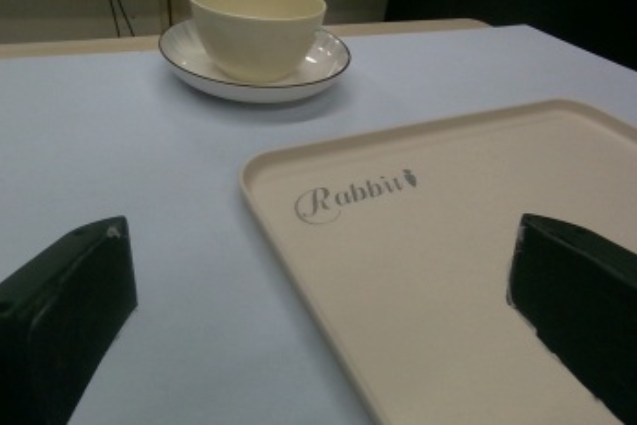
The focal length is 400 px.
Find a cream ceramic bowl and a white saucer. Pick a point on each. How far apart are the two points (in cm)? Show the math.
Cream ceramic bowl: at (242, 39), depth ~ 31.9 cm
White saucer: at (326, 61), depth ~ 40.0 cm
Gap in the image plane ~ 7.8 cm
Depth gap = 40.0 - 31.9 = 8.1 cm
Distance = sqrt(gap in the image plane**2 + depth gap**2) = sqrt(7.8**2 + 8.1**2) = 11.2 cm
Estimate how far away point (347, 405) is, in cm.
16.9
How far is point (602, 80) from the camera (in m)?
0.49
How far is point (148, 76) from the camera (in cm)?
37.3
